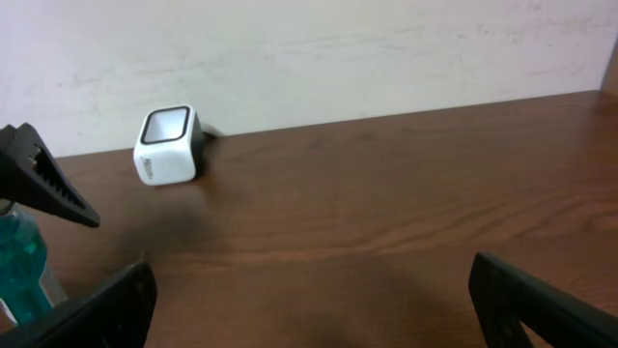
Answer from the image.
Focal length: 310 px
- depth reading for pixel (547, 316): 6 centimeters
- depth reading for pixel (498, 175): 40 centimeters
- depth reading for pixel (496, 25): 53 centimeters
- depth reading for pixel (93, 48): 53 centimeters
